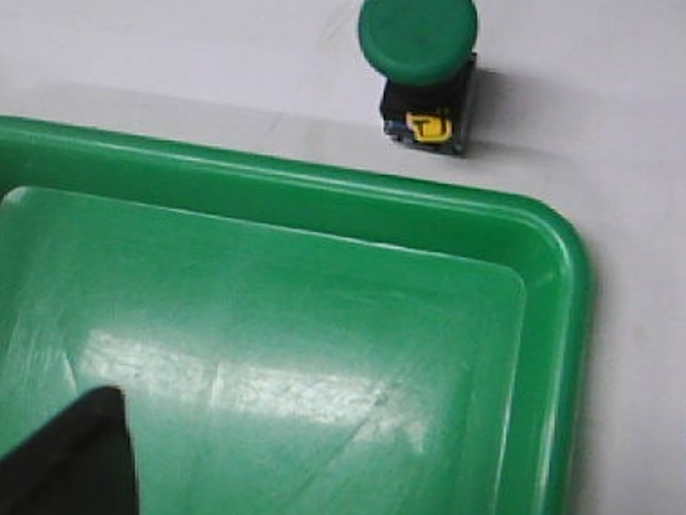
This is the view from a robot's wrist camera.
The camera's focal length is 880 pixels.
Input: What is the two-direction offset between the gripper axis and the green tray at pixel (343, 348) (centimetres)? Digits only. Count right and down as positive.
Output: (-2.7, 9.5)
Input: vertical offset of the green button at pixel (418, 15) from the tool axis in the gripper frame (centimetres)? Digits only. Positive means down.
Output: -2.8
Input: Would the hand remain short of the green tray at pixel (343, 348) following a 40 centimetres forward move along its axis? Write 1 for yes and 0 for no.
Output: 0
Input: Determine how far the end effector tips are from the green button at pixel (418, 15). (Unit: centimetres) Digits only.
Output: 18.5
